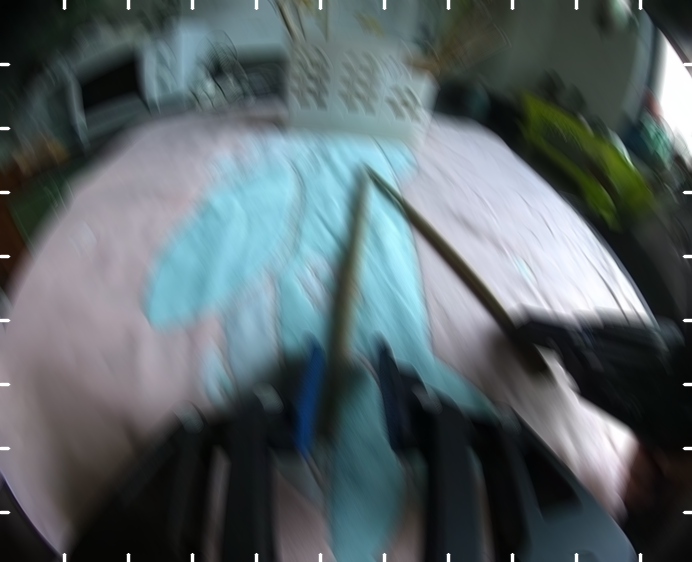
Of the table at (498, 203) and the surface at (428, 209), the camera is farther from the table at (498, 203).
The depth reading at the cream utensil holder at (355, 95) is 27.6 cm.
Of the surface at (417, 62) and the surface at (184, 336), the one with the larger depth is the surface at (417, 62).
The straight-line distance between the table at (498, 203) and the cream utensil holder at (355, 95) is 21.7 cm.
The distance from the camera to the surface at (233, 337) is 12.8 cm.
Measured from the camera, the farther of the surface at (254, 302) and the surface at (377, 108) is the surface at (377, 108).
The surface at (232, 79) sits 60.8 cm from the camera.
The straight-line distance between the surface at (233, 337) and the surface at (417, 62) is 39.8 cm.
